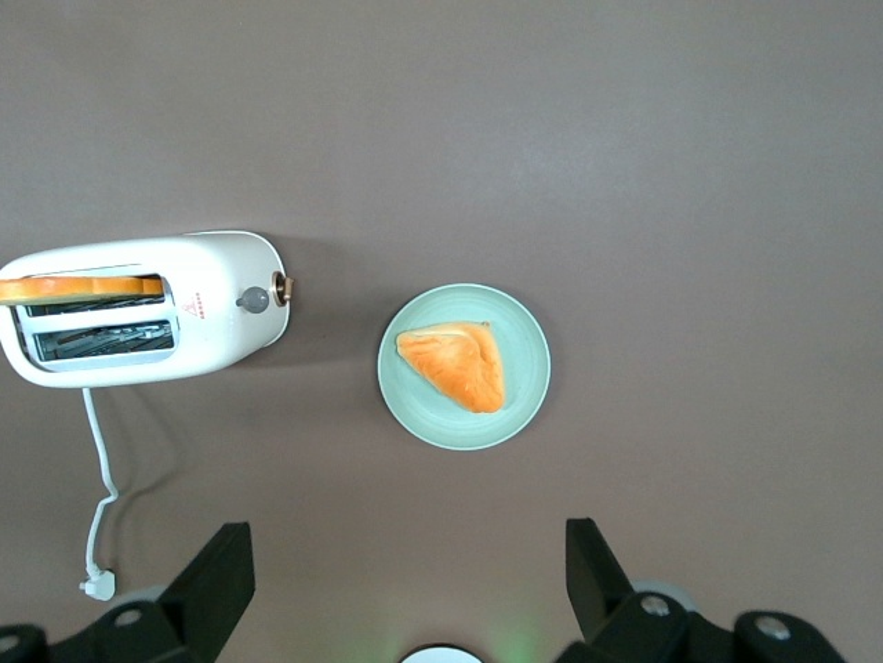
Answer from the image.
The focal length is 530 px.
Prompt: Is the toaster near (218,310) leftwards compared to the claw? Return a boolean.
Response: true

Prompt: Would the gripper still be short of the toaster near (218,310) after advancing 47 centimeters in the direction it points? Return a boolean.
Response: false

